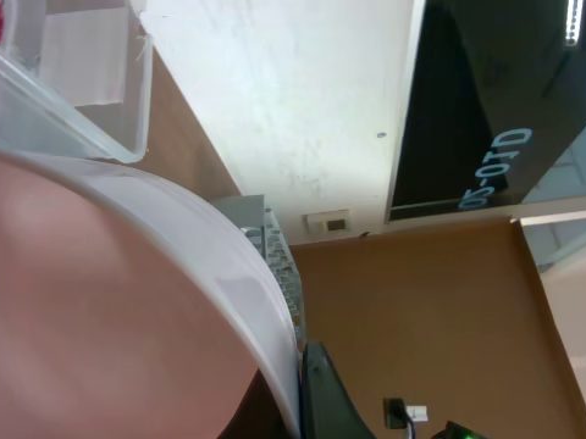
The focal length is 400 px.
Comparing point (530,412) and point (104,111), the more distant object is point (530,412).
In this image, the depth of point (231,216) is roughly 0.694 meters.
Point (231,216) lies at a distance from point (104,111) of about 0.443 meters.
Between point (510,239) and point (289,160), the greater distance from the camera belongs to point (510,239).
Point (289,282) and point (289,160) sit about 0.273 meters from each other.
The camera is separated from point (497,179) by 0.999 meters.
